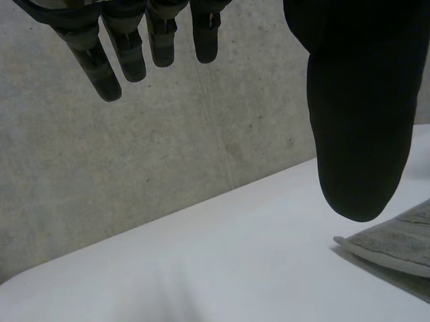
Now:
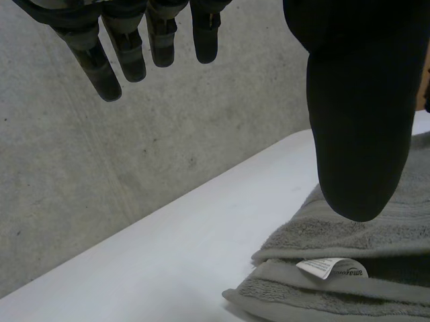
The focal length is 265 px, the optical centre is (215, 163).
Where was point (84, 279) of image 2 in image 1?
[200, 226]
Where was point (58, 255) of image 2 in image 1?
[172, 204]
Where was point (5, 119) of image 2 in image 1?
[149, 86]
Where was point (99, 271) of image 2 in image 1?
[212, 222]
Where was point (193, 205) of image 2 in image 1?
[292, 181]
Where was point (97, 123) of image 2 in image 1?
[215, 96]
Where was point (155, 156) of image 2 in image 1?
[258, 132]
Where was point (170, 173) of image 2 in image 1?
[269, 150]
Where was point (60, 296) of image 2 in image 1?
[183, 234]
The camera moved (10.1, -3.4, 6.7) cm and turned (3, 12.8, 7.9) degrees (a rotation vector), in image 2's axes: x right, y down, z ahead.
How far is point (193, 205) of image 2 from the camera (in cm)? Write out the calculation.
Match in image 1: (292, 181)
Lens distortion: small
Without the rotation = (292, 181) rotated by (-3, -12.8, -7.9) degrees = (234, 188)
Shift in x = 234 - 193 = 41 px
Pixels from centre = 234 - 215 = 19 px
Depth = (focal length · move right - pixels from centre · move ahead) / shift = (265 · 10.1 - 19 · 6.7) / 41 = (2676.5 - 127.3) / 41 = 2549.2 / 41 = 62.2 cm
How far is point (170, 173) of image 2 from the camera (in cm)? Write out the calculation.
Match in image 1: (269, 150)
Lens distortion: small
Without the rotation = (269, 150) rotated by (-3, -12.8, -7.9) degrees = (208, 161)
Shift in x = 208 - 170 = 38 px
Pixels from centre = 208 - 215 = -7 px
Depth = (focal length · move right - pixels from centre · move ahead) / shift = (265 · 10.1 - (-7) · 6.7) / 38 = (2676.5 - (-46.9)) / 38 = 2723.4 / 38 = 71.7 cm
